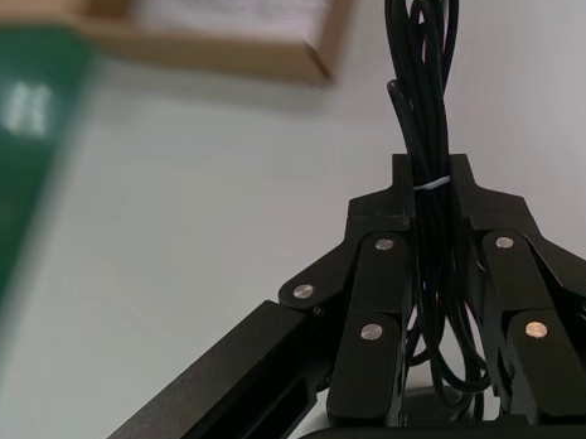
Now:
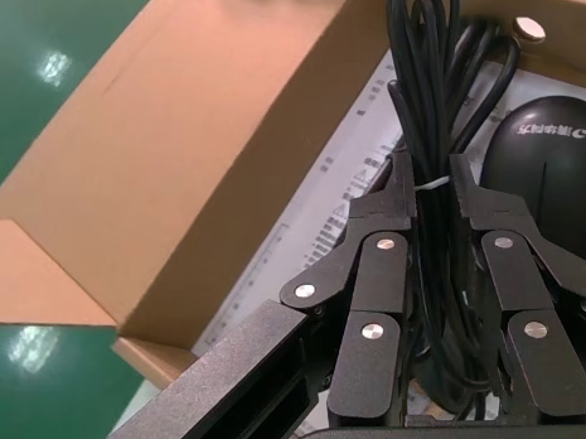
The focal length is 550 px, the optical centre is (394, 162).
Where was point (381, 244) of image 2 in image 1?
on the gripper
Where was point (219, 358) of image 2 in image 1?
on the gripper
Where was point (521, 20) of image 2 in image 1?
out of view
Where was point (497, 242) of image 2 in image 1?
on the gripper
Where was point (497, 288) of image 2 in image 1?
on the gripper
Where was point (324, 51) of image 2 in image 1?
out of view
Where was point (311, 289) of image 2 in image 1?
on the gripper
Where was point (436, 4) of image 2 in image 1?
on the gripper
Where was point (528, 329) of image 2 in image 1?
on the gripper
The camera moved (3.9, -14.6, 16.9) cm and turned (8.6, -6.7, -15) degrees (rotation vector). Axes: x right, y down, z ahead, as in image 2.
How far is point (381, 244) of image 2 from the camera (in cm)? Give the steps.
In image 1: it moves with the camera, so can't triangulate
Depth by eye ≈ 11.9 cm
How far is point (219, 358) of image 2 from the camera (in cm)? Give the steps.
In image 1: it moves with the camera, so can't triangulate
Depth by eye ≈ 9.1 cm
